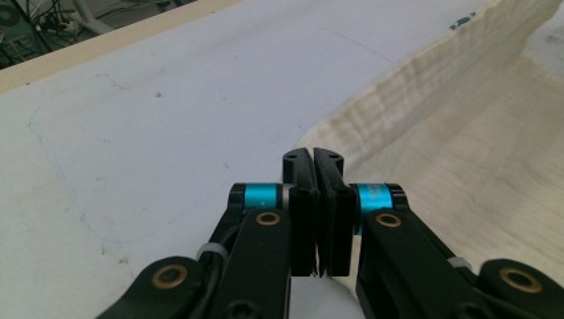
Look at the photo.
(1) What is the range offset of the spot at pixel column 93, row 73 behind the spot at pixel column 222, row 230? Tell me briefly.
Solution: I'd say 19.5 centimeters.
(2) Straight-line distance, the spot at pixel column 333, row 84 to the spot at pixel column 532, row 299? Tell me briefly.
Solution: Looks like 23.2 centimeters.
(3) How far does the spot at pixel column 93, row 73 sit from the spot at pixel column 222, row 230? Tell me briefly.
Solution: The distance is about 27.3 centimeters.
(4) Tell me the distance between the camera and the spot at pixel column 478, row 103. Tell me briefly.
Solution: 24.8 centimeters, roughly.
(5) Looking at this photo, what's the depth of the spot at pixel column 333, row 84? Tell me briefly.
Solution: Estimated at 26.2 centimeters.
(6) Determine the distance from the spot at pixel column 51, row 170 to the spot at pixel column 370, row 29. Tell me briefly.
Solution: About 32.5 centimeters apart.
